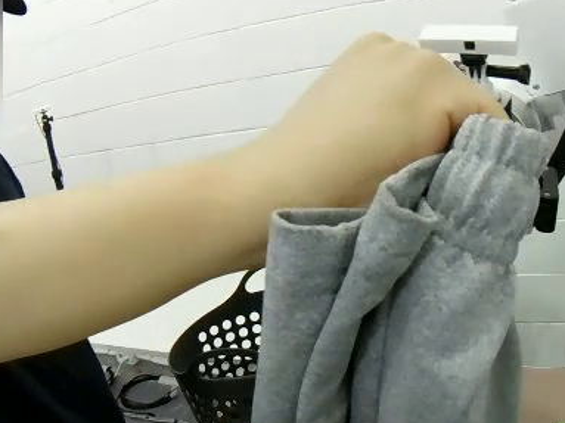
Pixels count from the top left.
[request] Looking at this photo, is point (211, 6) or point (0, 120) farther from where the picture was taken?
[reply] point (0, 120)
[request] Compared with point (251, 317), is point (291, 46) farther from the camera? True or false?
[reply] True
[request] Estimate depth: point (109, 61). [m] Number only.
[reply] 2.14
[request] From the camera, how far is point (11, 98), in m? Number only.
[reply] 2.44
